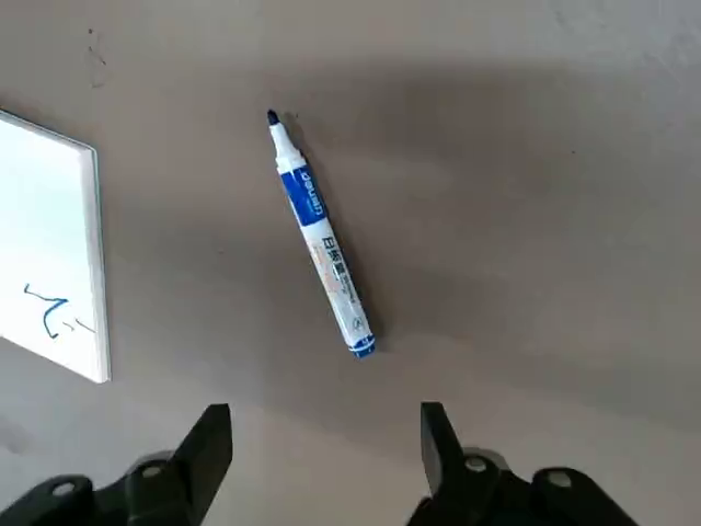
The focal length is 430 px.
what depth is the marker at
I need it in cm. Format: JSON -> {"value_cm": 21.3}
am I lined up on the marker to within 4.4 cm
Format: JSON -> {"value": false}
